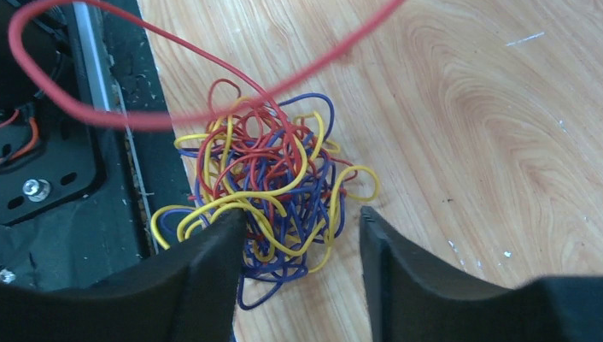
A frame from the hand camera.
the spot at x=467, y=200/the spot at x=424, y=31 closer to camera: The spot at x=467, y=200.
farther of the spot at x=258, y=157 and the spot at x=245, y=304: The spot at x=245, y=304.
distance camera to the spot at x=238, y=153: 16.7cm.
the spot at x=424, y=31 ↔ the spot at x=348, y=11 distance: 5.0cm.
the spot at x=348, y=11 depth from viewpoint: 23.3cm.
